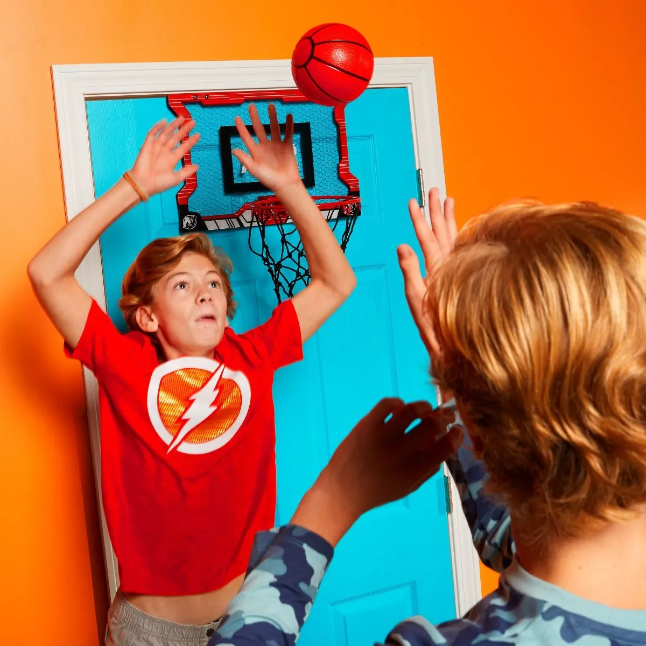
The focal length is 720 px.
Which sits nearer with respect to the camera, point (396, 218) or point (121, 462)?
point (121, 462)

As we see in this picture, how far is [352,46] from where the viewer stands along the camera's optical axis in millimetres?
1701

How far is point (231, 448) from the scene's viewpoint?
1.81 metres

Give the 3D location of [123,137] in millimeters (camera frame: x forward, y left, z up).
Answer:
(2084, 582, 541)

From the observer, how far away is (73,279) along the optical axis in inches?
65.9

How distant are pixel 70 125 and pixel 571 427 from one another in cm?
177

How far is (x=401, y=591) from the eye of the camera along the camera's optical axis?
2404 millimetres

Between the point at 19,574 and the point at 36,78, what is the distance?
1377 mm

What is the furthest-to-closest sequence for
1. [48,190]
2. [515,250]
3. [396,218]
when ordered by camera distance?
[396,218], [48,190], [515,250]

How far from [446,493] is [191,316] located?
3.83 feet

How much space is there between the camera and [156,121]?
7.01ft

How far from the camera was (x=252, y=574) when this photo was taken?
662 mm

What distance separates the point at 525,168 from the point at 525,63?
15.1 inches

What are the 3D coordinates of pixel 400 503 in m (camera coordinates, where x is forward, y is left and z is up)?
(2.43, -0.26, -0.61)

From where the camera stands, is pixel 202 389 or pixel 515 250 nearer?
pixel 515 250

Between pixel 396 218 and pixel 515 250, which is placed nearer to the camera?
pixel 515 250

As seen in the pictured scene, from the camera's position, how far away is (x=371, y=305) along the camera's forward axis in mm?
2381

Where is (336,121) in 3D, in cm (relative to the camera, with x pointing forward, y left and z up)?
(230, -4, 65)

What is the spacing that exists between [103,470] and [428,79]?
164 centimetres

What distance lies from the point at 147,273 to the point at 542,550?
4.56ft

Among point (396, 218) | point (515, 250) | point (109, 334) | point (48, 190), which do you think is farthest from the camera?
point (396, 218)

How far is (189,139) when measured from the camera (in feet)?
5.81

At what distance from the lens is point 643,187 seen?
2854 millimetres
